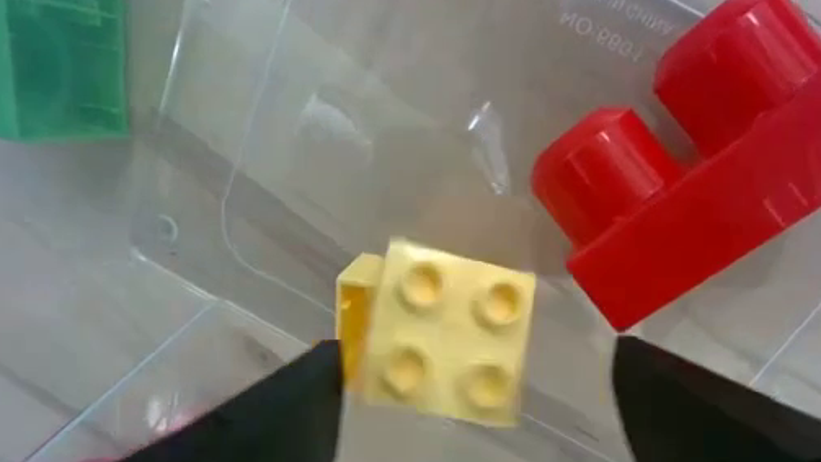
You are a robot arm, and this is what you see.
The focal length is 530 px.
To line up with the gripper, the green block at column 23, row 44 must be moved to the right in this image.
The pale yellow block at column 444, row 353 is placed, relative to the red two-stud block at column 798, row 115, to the left in this shot.
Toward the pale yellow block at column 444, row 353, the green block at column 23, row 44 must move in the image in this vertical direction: down.
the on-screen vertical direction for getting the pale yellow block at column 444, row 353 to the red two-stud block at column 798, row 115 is up
